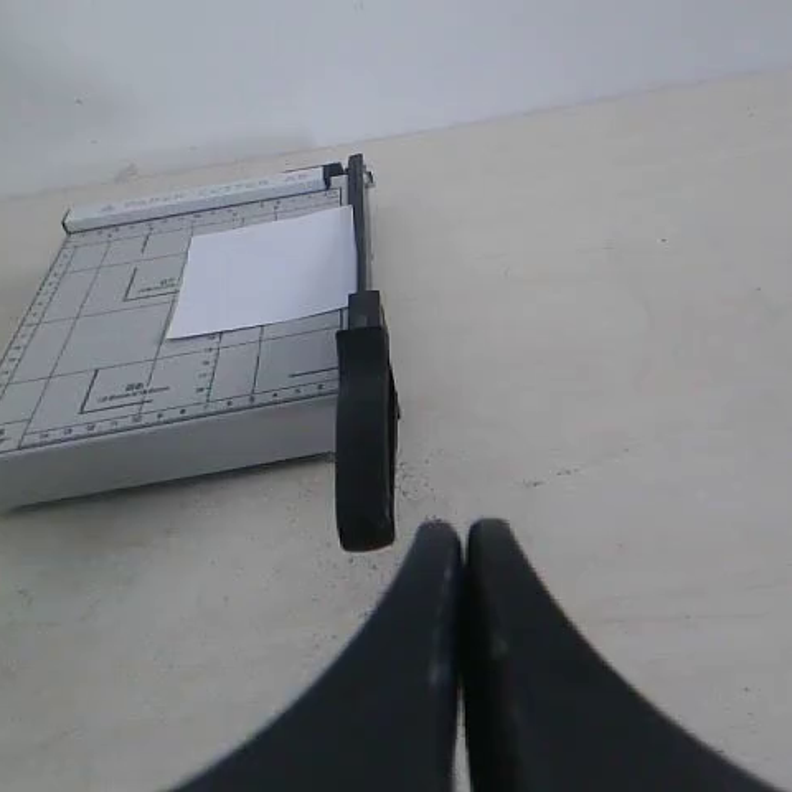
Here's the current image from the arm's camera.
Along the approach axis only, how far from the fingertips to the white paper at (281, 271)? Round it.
33 cm more.
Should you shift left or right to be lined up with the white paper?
The white paper? left.
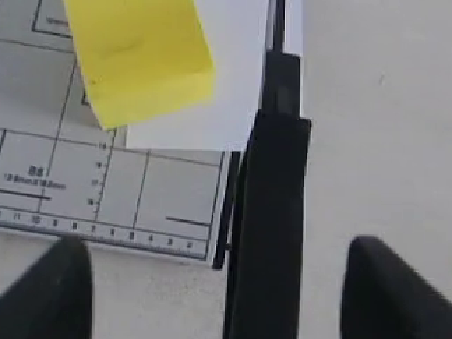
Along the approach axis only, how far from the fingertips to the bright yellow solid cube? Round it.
21 cm more.
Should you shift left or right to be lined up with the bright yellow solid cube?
The bright yellow solid cube? left.
